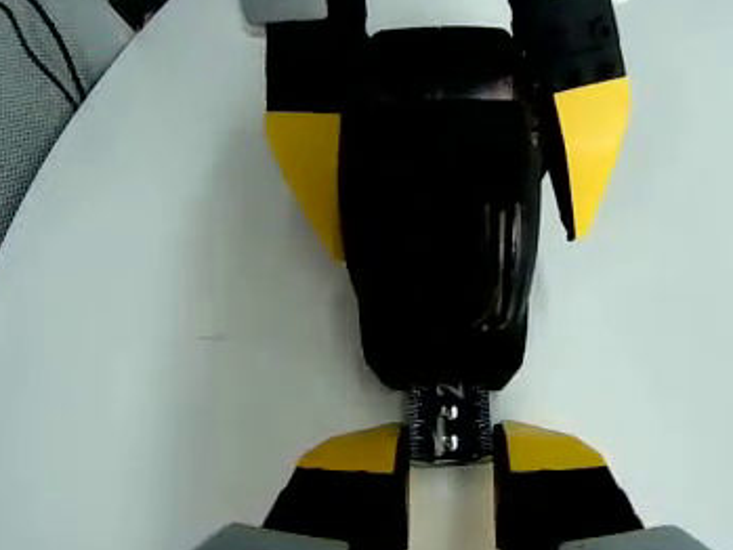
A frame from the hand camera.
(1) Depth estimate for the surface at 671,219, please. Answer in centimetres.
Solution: Around 14.7 cm
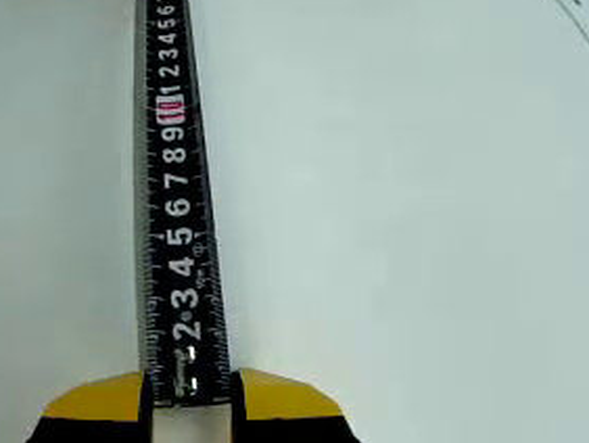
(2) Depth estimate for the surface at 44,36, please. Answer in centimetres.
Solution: Around 17.3 cm
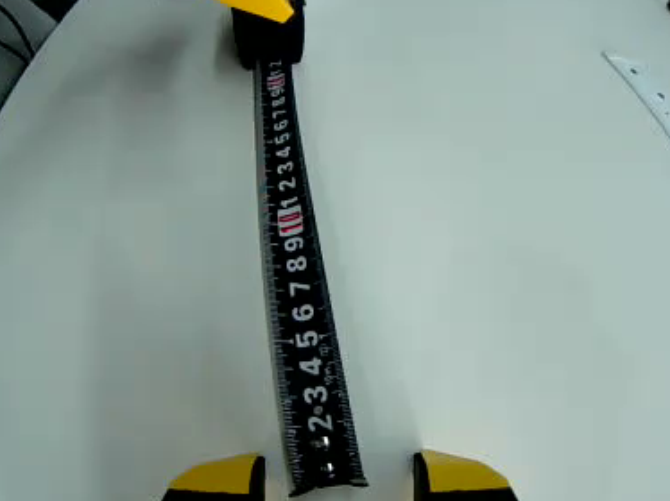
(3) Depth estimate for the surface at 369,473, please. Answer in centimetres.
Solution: Around 11.8 cm
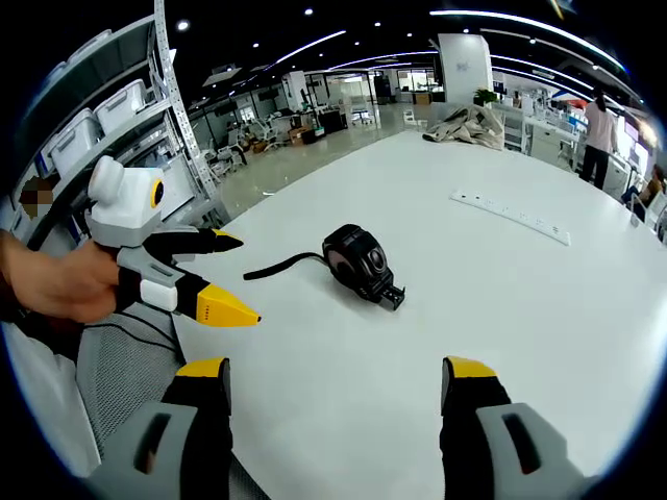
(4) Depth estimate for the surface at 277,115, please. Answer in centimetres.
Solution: Around 442.3 cm
